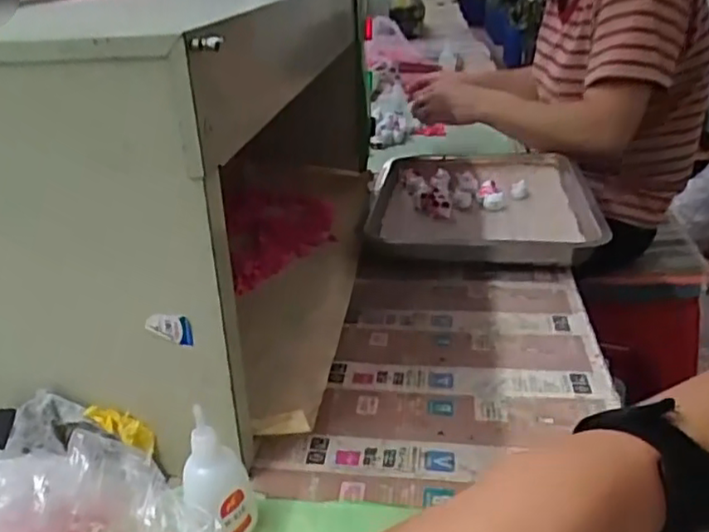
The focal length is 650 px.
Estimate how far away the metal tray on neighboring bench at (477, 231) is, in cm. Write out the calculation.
Edges: (363, 226), (611, 234)
Real size ≈ 28.1 cm
Size in the image = √((611 − 363)² + (234 − 226)²) = 248 px
Depth = focal length × real size ÷ size in the image = 650 × 28.1 ÷ 248 = 73.6 cm
